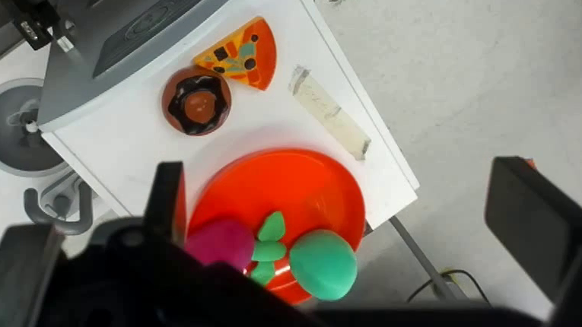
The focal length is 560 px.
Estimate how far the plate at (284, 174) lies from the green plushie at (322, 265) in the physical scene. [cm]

The Euclidean distance from the green plushie at (322, 265) to the plate at (284, 174) measures 9.4 cm.

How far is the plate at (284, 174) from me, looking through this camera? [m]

Along the camera's viewing axis, the plate at (284, 174) is 0.540 m out.

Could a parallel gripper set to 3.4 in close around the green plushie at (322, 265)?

yep

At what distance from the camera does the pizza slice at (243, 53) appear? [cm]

Measured from the camera, the pizza slice at (243, 53) is 47.1 cm away.

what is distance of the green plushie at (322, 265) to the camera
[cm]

From the viewpoint of this photo, the green plushie at (322, 265) is 53.2 cm away.

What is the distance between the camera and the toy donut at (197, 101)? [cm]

Looking through the camera, the toy donut at (197, 101) is about 46.7 cm away.

